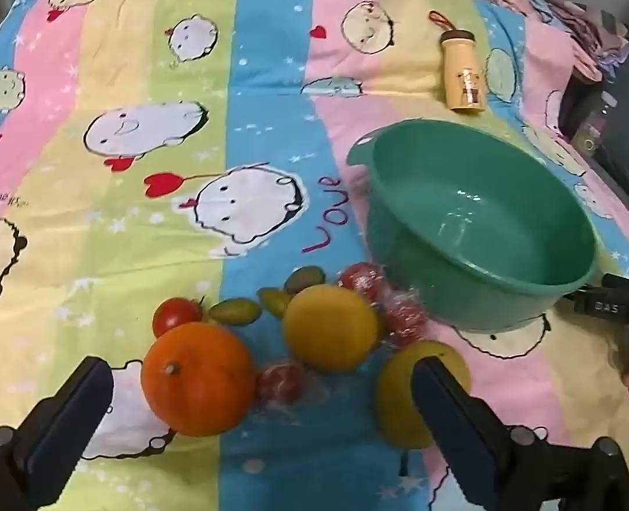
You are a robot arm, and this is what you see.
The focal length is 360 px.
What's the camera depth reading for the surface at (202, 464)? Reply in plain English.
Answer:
The camera is separated from the surface at (202, 464) by 16.8 centimeters.
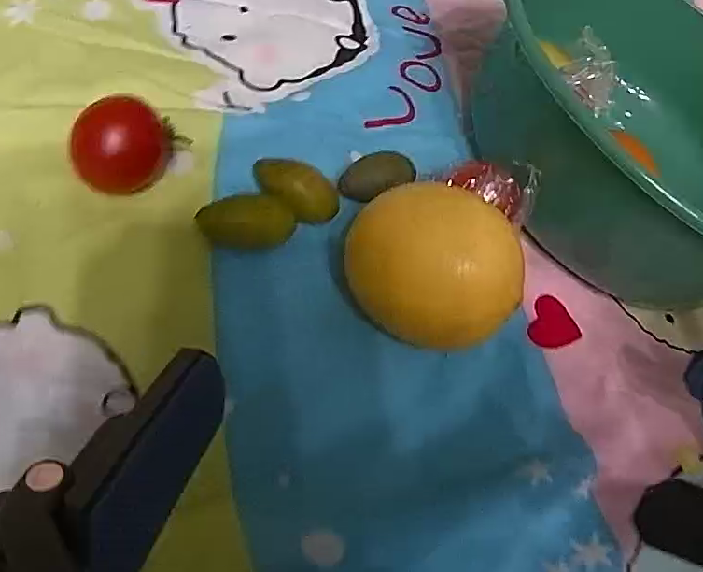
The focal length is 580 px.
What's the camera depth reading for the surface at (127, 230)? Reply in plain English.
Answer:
The camera is separated from the surface at (127, 230) by 17.9 centimeters.
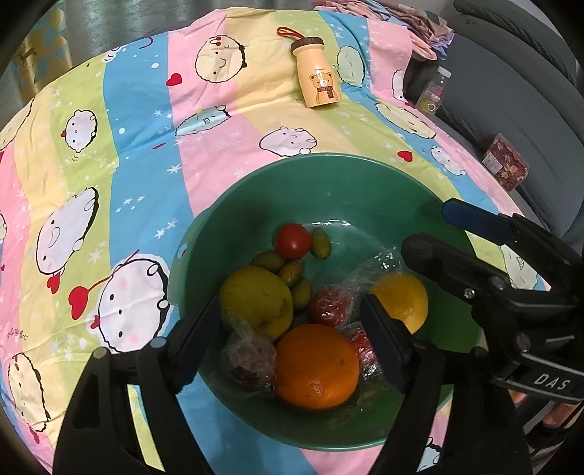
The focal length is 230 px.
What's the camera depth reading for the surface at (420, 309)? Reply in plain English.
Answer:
The camera is separated from the surface at (420, 309) by 14.1 centimeters.
